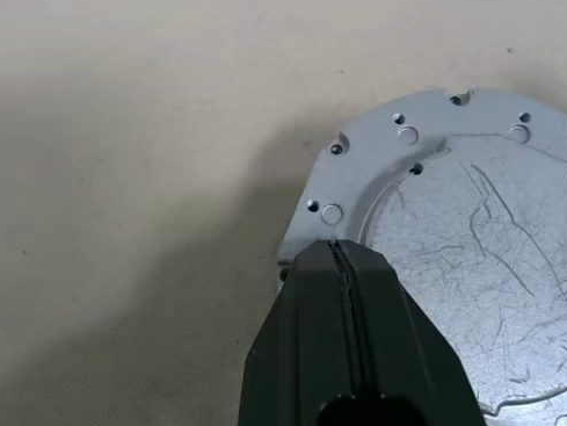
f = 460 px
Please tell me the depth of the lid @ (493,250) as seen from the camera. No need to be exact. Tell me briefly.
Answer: 10 cm.
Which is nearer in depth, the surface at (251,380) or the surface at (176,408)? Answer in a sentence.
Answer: It looks like the surface at (251,380) is nearer.
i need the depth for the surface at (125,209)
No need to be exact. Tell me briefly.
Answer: Somewhere near 13 cm.
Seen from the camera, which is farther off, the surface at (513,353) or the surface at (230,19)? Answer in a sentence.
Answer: It's the surface at (230,19).
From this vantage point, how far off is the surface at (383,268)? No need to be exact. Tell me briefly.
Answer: Depth: 8 cm.
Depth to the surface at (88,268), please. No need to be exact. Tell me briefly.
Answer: About 12 cm.
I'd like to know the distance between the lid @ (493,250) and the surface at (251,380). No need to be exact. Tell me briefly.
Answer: Around 7 cm, point to point.
